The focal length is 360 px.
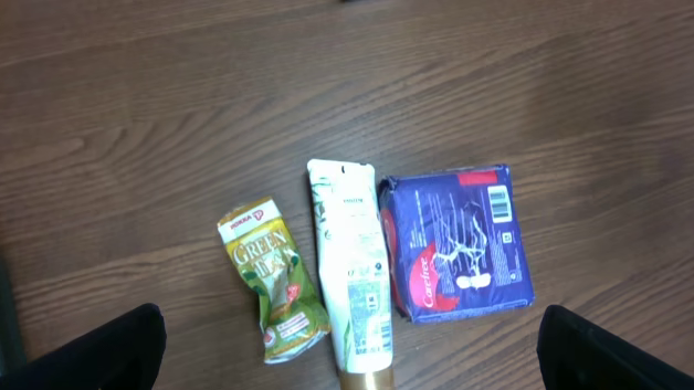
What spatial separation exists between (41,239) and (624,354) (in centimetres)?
41.3

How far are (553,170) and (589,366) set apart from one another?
0.380 meters

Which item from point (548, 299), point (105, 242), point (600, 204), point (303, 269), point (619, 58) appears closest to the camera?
point (303, 269)

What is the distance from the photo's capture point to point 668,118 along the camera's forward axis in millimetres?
423

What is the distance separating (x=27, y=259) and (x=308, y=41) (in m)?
0.335

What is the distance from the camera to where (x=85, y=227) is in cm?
32.5

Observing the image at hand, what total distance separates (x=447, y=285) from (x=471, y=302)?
24mm

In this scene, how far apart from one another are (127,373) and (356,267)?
0.812 feet

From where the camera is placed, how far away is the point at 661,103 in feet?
1.395

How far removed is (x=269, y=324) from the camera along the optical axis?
0.929ft

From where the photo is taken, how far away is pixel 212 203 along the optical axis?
0.342 meters

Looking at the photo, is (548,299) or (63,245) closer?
(63,245)

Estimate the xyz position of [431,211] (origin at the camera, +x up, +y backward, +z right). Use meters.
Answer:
(-0.014, -0.312, 0.073)

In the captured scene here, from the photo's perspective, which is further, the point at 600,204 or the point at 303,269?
the point at 600,204

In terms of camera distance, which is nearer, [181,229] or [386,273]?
[386,273]

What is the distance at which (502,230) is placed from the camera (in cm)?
31.5

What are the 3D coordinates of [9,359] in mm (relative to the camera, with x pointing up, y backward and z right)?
(-130, -279, -266)

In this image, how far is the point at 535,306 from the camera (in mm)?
368

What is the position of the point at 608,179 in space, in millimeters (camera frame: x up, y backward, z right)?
(17, -401, 294)

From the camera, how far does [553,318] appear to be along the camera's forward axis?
3.26 inches

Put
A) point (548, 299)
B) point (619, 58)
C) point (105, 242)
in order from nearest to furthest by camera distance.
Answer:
1. point (105, 242)
2. point (548, 299)
3. point (619, 58)

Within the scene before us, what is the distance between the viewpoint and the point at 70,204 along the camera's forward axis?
12.84 inches

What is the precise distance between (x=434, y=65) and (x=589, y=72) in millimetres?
190
